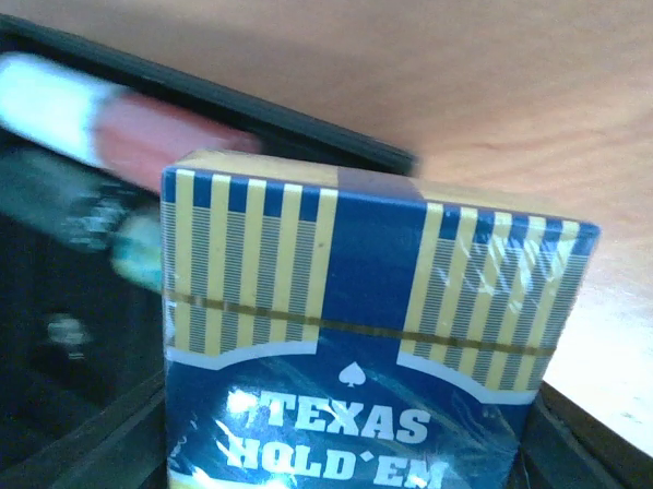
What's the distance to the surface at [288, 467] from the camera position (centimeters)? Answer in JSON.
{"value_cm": 6.1}
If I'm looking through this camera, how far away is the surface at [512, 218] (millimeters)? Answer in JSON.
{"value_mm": 61}
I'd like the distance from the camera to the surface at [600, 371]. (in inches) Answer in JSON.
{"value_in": 7.0}
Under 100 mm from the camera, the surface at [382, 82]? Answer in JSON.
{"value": false}
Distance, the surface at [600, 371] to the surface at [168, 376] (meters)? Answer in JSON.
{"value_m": 0.179}
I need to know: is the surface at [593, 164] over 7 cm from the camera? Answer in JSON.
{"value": true}
